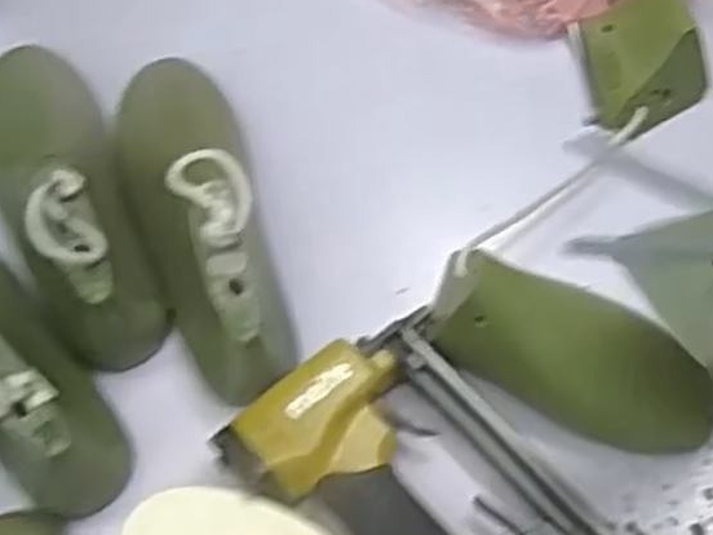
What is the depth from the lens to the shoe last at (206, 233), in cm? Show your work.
Edges: (145, 65), (264, 392)
Actual span across the line of sight: about 21.2 cm
Span in pixels = sqrt((264 - 145)^2 + (392 - 65)^2) = 348 px
Focal length: about 1020 px
Distance from the camera = focal length * actual span / span in pixels = 1020 * 21.2 / 348 = 62.1 cm
